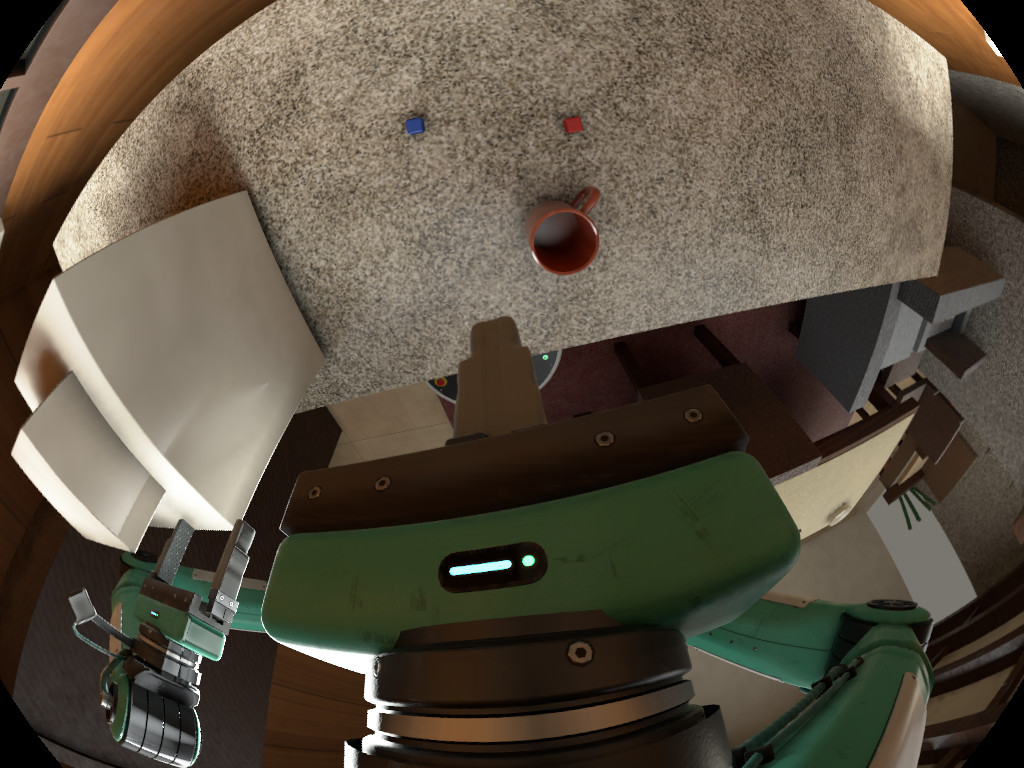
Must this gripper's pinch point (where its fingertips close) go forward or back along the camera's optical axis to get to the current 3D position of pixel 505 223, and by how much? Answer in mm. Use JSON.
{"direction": "forward", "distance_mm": 279}

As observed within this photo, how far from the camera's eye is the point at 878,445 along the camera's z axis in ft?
3.98

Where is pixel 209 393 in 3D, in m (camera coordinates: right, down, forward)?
(-0.312, 0.010, 0.274)

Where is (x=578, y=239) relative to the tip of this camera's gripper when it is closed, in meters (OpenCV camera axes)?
(0.095, -0.170, 0.277)

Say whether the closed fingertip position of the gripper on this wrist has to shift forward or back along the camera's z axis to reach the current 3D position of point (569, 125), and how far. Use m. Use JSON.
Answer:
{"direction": "forward", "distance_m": 0.186}

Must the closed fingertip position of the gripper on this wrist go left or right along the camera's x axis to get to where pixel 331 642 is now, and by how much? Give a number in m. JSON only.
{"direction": "left", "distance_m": 0.026}

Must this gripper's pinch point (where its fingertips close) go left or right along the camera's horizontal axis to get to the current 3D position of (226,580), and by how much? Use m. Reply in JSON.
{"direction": "left", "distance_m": 0.226}

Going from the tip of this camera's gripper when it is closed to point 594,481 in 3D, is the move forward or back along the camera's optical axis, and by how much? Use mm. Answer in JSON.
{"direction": "back", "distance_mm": 99}

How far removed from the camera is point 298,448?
1465 mm

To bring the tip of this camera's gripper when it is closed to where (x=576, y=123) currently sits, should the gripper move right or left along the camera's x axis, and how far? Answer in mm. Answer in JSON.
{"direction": "right", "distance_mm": 86}

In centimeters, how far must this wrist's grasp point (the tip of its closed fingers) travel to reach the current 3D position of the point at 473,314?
37.0

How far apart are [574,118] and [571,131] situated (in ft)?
0.06

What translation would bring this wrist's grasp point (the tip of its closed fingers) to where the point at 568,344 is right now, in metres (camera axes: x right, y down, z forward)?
(0.098, -0.042, 0.399)

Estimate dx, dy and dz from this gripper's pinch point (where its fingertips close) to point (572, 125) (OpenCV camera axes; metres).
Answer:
(0.081, -0.293, 0.186)

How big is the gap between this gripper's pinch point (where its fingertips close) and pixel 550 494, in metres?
0.11

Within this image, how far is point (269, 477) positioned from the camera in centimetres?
121.8

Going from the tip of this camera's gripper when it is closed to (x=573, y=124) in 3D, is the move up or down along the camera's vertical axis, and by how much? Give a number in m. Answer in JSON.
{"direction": "up", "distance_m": 0.294}

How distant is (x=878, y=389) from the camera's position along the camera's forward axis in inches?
53.03

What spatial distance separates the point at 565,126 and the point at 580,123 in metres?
0.02

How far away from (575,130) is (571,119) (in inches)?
0.60
